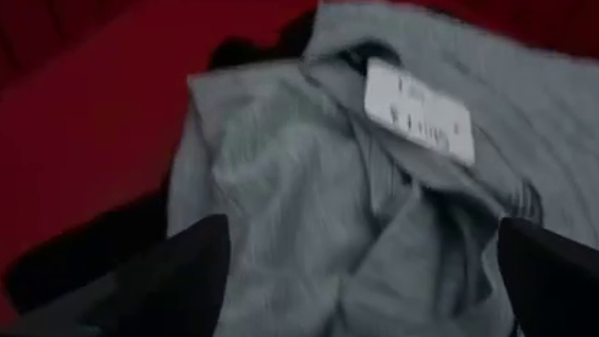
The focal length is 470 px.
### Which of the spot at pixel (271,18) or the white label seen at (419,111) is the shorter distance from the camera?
the white label seen at (419,111)

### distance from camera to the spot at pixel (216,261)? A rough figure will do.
about 95 millimetres

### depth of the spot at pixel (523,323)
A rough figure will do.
about 95 millimetres

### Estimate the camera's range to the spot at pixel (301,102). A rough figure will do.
about 188 millimetres

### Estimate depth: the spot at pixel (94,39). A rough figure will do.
about 283 millimetres

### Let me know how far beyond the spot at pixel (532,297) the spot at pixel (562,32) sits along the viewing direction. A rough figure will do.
about 227 millimetres

